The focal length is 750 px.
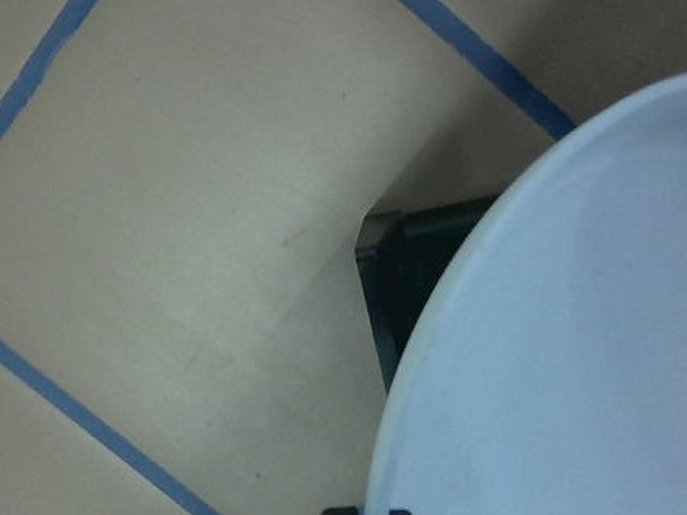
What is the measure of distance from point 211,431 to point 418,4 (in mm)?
204

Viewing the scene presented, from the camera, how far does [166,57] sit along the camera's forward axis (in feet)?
1.006

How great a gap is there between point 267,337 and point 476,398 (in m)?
0.162

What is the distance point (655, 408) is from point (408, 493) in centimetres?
8.5

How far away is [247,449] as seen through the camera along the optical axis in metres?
0.342

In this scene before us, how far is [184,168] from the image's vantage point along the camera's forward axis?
0.316m

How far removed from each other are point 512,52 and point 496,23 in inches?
0.50

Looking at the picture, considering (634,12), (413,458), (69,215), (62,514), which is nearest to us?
(413,458)

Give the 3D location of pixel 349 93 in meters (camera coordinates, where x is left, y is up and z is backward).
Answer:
(-0.002, 0.066, -0.305)

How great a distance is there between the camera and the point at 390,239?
269 millimetres

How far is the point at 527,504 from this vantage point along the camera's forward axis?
195 mm

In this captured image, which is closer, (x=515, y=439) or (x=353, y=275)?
(x=515, y=439)

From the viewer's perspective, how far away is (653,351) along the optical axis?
8.28 inches

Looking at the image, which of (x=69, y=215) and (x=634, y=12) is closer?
(x=634, y=12)

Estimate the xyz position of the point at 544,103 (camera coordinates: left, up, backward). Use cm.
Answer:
(-7.8, 6.0, -30.1)

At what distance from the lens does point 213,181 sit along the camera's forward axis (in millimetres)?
316

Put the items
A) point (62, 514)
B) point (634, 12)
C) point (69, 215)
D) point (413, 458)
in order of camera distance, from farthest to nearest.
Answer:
point (62, 514), point (69, 215), point (634, 12), point (413, 458)

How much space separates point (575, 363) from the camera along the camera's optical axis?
0.197 m

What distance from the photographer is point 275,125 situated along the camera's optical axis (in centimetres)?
31.0

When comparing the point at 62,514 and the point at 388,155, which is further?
the point at 62,514

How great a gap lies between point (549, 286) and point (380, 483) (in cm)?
6.7

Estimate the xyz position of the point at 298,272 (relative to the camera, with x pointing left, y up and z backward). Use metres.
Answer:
(0.020, -0.006, -0.322)

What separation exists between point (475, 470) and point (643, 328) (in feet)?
0.207
